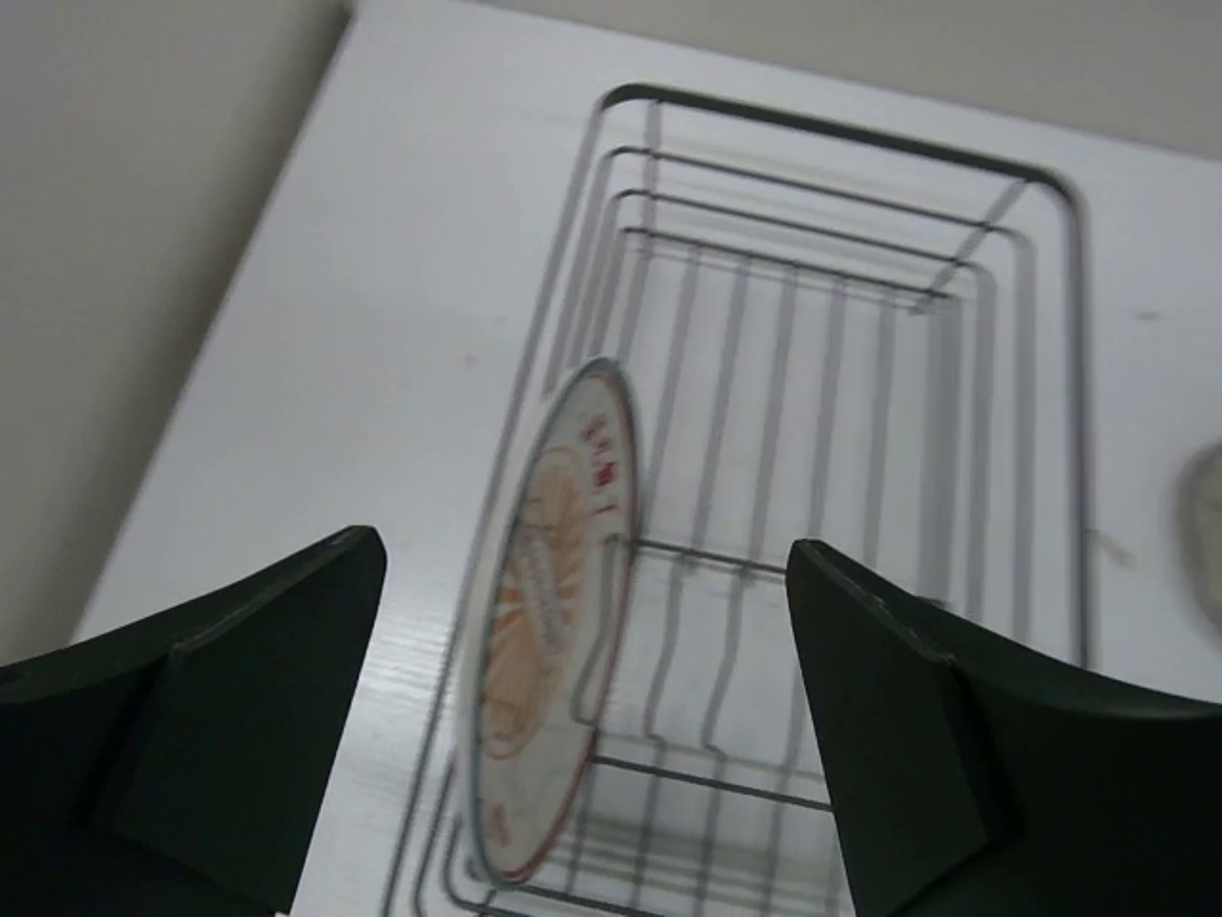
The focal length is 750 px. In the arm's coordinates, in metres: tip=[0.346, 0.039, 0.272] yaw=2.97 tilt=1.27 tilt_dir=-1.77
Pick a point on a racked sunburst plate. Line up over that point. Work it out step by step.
Racked sunburst plate: pixel (548, 597)
Spot straight below the gripper: (558, 684)
Error right in the picture ≈ -0.006 m
Error up in the picture ≈ 0.026 m
Picture right, in the arm's axes = (cos(yaw), sin(yaw)) = (cos(2.97), sin(2.97)) = (-0.985, 0.171)
Picture up, in the arm's axes = (-sin(yaw), cos(yaw)) = (-0.171, -0.985)
Move = error right × picture right + error up × picture up = -0.006 × (-0.985, 0.171) + 0.026 × (-0.171, -0.985) = (0.001, -0.027) m
Goal = tip + move = (0.346, 0.039) + (0.001, -0.027) = (0.347, 0.012) m
Distance to move = √(0.001² + (-0.027)²) = 0.027 m
Lined up to begin with (within 0.02 m)? 0.027 ≥ 0.02, so no
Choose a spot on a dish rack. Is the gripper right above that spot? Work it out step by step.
Dish rack: pixel (837, 310)
Spot straight below the gripper: (558, 684)
Error right in the picture ≈ 0.169 m
Error up in the picture ≈ 0.229 m
Picture right, in the arm's axes = (cos(yaw), sin(yaw)) = (cos(2.97), sin(2.97)) = (-0.985, 0.171)
Picture up, in the arm's axes = (-sin(yaw), cos(yaw)) = (-0.171, -0.985)
Move = error right × picture right + error up × picture up = 0.169 × (-0.985, 0.171) + 0.229 × (-0.171, -0.985) = (-0.206, -0.197) m
Goal = tip + move = (0.346, 0.039) + (-0.206, -0.197) = (0.140, -0.158) m
Distance to move = √((-0.206)² + (-0.197)²) = 0.285 m
Lined up (within 0.02 m)? 0.285 ≥ 0.02, so no
